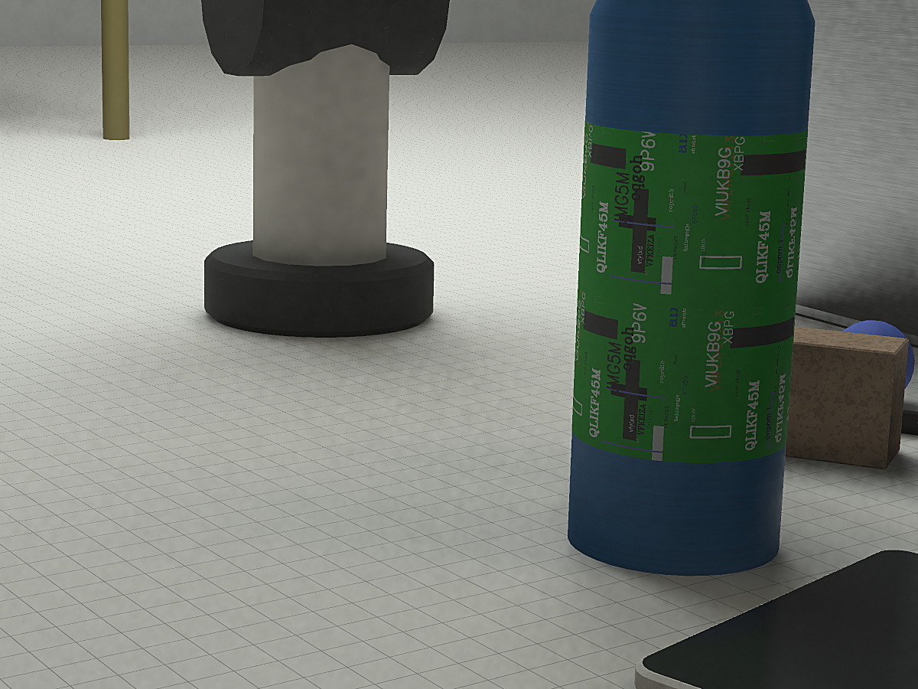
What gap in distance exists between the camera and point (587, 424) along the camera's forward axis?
628 mm

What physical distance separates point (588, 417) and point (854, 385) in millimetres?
172

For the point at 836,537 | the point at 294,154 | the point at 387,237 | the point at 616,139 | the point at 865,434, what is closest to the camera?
the point at 616,139

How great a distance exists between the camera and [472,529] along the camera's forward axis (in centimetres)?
66.1

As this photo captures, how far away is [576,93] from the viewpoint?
2.693 metres

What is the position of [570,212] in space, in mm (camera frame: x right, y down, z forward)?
(90, -107, 1469)

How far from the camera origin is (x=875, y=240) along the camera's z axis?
97.7 cm

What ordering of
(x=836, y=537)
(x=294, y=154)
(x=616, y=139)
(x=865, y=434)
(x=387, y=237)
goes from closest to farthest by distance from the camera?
(x=616, y=139) < (x=836, y=537) < (x=865, y=434) < (x=294, y=154) < (x=387, y=237)

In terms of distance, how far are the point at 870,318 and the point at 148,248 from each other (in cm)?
50.0

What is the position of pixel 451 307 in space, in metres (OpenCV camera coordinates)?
(-0.004, -0.022, 1.068)

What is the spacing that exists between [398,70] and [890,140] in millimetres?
271

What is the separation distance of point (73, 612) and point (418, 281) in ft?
1.501

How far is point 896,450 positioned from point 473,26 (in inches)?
133.09

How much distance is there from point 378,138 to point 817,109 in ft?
0.779

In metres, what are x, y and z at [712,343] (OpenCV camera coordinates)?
(0.084, 0.000, 0.601)

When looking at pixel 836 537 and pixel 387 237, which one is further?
pixel 387 237

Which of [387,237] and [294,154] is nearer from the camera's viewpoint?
[294,154]

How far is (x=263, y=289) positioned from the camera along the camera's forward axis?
971mm

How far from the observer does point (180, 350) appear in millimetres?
936

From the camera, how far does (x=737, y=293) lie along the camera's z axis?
1.964ft

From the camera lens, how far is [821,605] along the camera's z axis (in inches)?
22.41

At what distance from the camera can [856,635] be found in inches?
21.48

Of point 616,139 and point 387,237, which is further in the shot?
point 387,237
